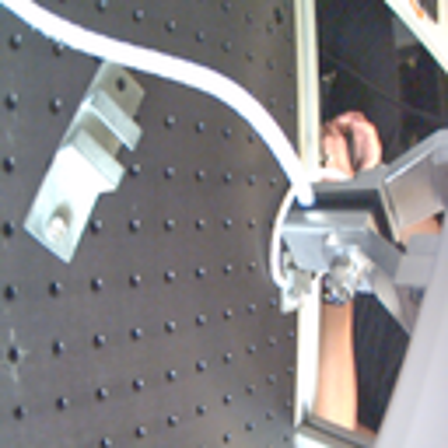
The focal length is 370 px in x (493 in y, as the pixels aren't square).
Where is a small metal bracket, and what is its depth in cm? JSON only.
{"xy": [85, 166], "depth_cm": 17.3}
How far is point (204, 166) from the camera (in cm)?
25.1
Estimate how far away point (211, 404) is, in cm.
25.8
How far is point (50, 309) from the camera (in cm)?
18.4
